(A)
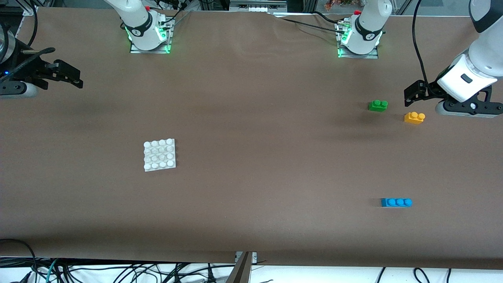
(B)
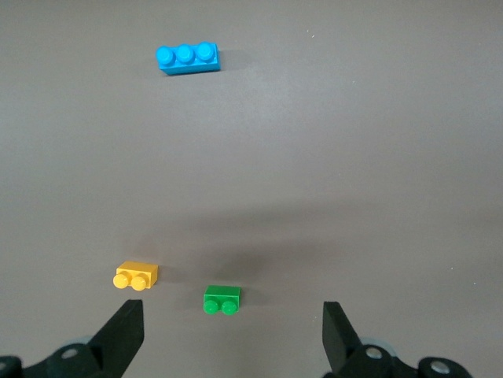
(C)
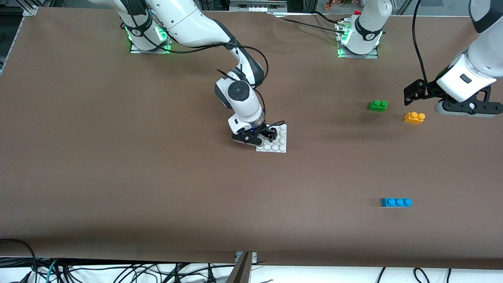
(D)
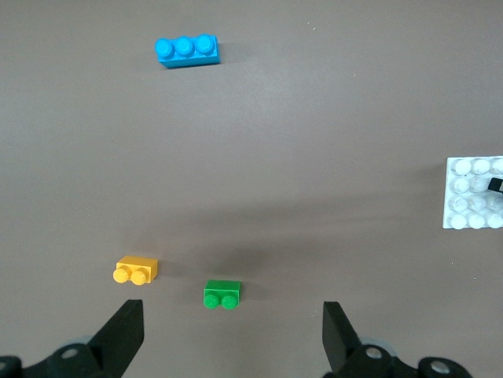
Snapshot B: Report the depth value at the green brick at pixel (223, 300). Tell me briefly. About 537 mm.
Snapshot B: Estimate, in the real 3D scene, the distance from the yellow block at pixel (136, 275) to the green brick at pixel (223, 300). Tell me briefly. approx 158 mm
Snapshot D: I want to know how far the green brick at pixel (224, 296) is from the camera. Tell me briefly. Roughly 537 mm from the viewpoint.
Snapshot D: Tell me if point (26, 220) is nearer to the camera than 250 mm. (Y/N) N
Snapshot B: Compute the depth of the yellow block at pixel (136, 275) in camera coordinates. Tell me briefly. Roughly 532 mm.
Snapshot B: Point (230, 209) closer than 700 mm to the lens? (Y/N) Y
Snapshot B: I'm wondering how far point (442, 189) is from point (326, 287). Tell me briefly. About 272 mm apart.
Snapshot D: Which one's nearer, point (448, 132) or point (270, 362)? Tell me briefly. Pretty sure it's point (448, 132).
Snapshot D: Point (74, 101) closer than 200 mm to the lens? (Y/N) N
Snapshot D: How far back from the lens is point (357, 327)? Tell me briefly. Close to 588 mm.
